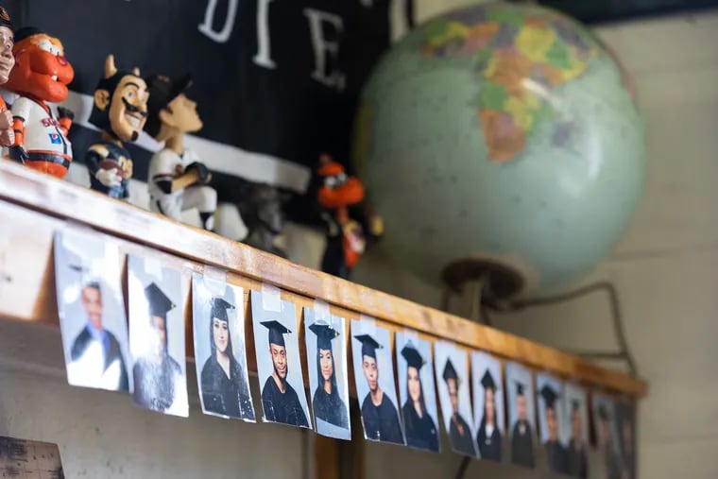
Work out how far the orange bobblehead figure at [33, 100] is from the camera's viewpoint. In cm, please. -> 102.1 centimetres
Please tell me the depth of the graduation portrait of woman at [220, 350] as seen from the camera. In cm, please. -> 99.2 centimetres
Please tell me the depth of the graduation portrait of man at [159, 362] as seen from the camera. In cm, please. -> 94.2 centimetres
which one closer to camera, point [127, 121] or the graduation portrait photo at [92, 312]? -> the graduation portrait photo at [92, 312]
Need the closer of point [227, 176] and the bobblehead figure at [175, 159] to the camera. -> the bobblehead figure at [175, 159]
What's the range from the camera to point [300, 193] (cm)? -> 142.9 centimetres
